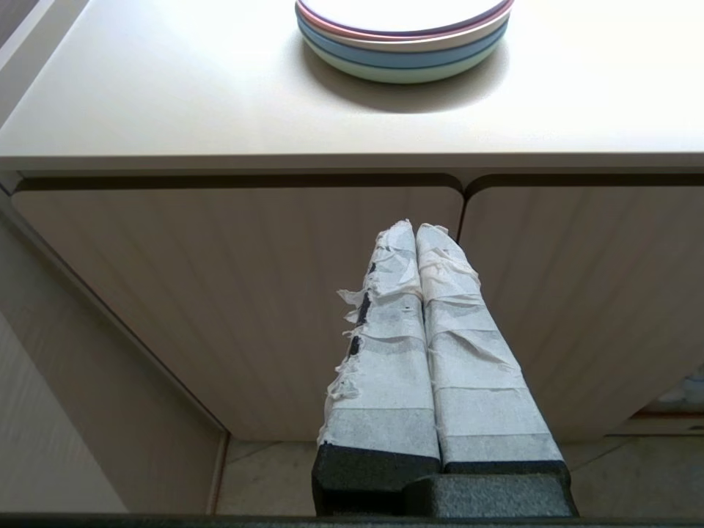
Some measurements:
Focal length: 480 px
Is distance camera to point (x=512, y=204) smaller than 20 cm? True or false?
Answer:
False
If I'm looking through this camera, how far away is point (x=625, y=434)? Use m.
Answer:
1.094 m
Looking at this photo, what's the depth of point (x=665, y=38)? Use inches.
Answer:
17.9 in
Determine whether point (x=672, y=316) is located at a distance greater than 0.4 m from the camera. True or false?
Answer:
True
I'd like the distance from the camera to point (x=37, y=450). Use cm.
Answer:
56.2 cm
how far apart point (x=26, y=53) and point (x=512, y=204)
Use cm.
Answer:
46.5 cm
